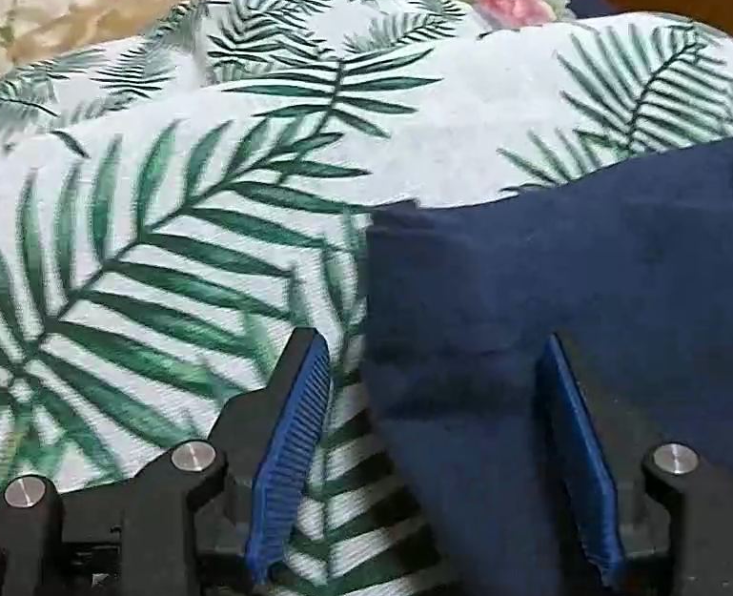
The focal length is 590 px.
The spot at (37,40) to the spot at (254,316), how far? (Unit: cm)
56.6 cm.
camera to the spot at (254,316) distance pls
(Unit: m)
0.142 m.
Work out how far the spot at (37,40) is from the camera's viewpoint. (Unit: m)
0.517 m.
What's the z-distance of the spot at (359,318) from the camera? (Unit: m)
0.146 m.
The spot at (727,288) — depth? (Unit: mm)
137 mm.
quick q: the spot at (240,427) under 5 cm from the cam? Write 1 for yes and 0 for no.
0
